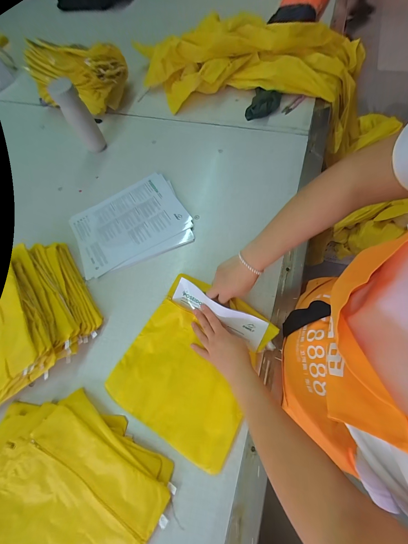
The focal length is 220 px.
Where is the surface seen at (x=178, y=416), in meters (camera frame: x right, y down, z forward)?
(-0.049, 0.273, 0.415)

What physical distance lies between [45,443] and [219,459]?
12.69 inches

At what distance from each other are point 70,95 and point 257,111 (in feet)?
1.702

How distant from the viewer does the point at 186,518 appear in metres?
0.370

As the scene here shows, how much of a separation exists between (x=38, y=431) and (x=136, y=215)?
0.504 m

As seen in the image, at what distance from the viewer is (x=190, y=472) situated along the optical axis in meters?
0.393

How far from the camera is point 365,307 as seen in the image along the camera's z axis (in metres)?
0.220

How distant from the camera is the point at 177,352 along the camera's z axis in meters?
0.465

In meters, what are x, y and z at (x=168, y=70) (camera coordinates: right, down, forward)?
(-0.118, -0.663, 0.723)

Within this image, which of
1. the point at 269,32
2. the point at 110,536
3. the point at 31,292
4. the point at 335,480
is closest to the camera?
the point at 335,480

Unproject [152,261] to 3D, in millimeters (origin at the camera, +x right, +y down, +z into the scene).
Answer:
(-128, -27, 547)

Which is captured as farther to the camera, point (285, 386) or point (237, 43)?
point (237, 43)

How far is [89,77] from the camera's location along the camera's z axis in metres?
0.665

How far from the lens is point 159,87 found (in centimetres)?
75.8

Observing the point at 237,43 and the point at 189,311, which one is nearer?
the point at 189,311

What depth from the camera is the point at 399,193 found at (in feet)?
0.923

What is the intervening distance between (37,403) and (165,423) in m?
0.275

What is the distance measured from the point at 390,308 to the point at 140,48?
107.7 centimetres

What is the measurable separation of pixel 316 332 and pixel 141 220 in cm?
47.6

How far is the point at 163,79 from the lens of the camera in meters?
0.741

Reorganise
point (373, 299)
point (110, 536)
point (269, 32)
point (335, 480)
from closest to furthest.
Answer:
point (373, 299) < point (335, 480) < point (110, 536) < point (269, 32)

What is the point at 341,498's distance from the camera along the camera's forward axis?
0.220 meters
